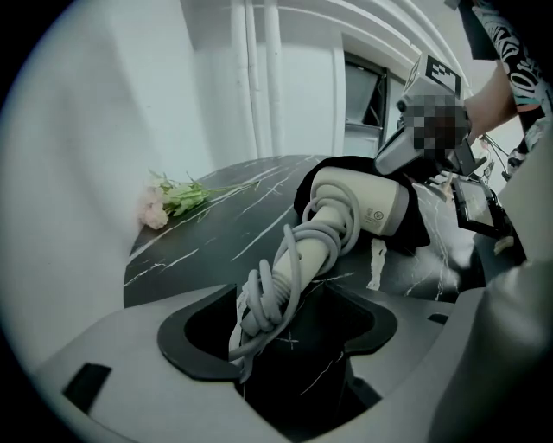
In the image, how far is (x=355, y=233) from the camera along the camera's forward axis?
115 millimetres

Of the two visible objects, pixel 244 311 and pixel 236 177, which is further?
pixel 236 177

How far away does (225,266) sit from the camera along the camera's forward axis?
0.138 meters

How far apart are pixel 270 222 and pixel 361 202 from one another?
0.408 feet

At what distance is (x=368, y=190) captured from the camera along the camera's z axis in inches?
4.90

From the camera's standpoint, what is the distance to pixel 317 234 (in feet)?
0.374

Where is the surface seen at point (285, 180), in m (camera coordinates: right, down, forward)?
(0.020, -0.106, 0.331)

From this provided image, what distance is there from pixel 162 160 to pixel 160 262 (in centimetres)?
40.2

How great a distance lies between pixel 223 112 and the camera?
2.197 feet

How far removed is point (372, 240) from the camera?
14.8cm

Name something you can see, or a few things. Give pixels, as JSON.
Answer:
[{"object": "grey rubbery cord", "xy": [258, 303]}]

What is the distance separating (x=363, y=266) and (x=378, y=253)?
0.030 meters

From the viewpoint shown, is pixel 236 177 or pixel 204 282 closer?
pixel 204 282

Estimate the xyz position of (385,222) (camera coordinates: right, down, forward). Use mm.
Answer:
(117, 2, 119)

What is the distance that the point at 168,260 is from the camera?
146mm

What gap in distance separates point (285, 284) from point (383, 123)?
81.93 inches

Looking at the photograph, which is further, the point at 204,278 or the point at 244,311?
the point at 204,278

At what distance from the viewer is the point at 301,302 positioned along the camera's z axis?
103mm
